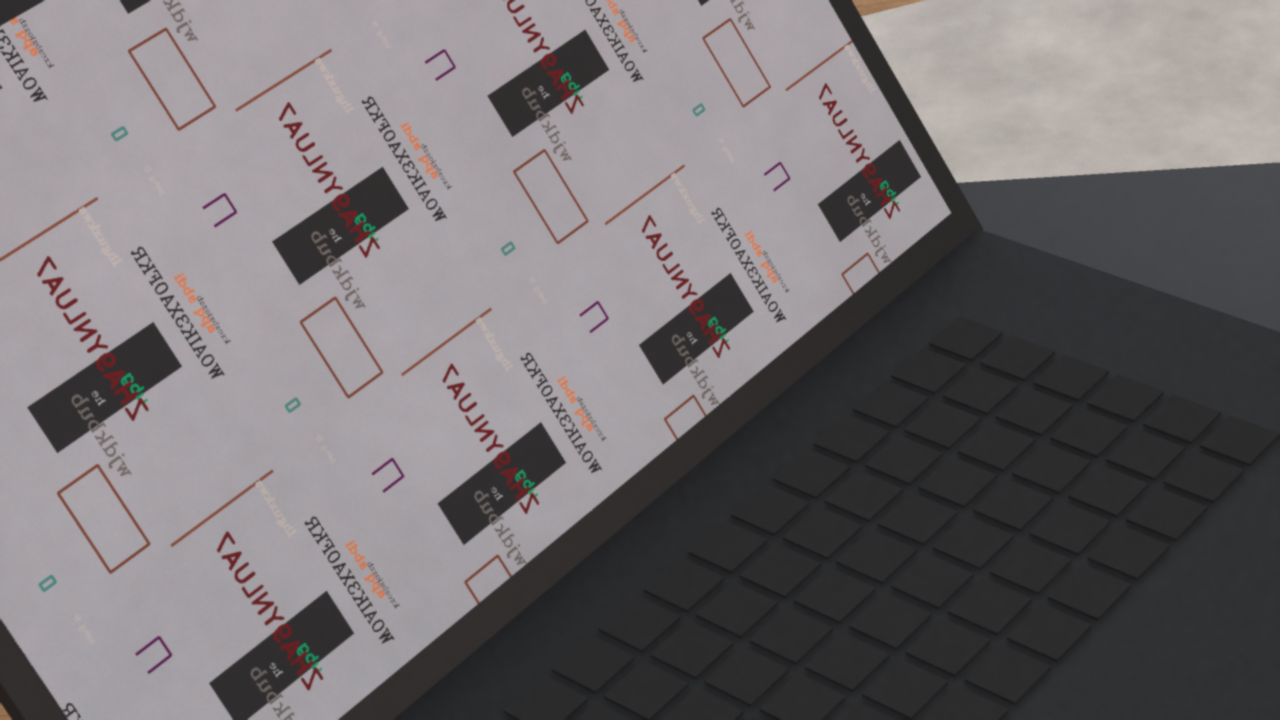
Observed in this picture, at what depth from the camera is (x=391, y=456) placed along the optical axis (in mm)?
740

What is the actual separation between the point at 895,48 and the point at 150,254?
103.0 cm

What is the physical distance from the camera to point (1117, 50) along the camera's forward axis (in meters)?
1.648

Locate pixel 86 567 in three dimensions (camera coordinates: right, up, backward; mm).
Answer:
(-139, -52, -685)

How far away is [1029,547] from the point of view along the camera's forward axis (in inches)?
29.43

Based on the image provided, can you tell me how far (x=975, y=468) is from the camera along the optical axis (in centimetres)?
77.8

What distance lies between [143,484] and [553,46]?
186 mm

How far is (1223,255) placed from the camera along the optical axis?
0.867 m

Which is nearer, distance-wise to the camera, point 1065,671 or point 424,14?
point 1065,671

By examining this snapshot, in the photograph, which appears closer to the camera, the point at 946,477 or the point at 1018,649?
the point at 1018,649

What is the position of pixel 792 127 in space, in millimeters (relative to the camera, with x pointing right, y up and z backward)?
(47, 71, -839)

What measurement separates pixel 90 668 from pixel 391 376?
4.66 inches

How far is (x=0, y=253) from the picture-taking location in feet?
2.252

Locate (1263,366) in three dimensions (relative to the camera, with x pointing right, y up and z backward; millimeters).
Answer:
(183, -2, -799)

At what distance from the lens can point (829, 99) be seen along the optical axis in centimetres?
84.9

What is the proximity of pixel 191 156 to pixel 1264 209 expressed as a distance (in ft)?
1.181

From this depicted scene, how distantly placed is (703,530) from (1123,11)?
98.9 cm

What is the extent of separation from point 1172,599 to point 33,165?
318 millimetres

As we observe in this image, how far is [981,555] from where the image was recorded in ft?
2.452

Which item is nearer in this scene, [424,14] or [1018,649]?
[1018,649]

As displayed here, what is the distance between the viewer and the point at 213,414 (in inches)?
28.04
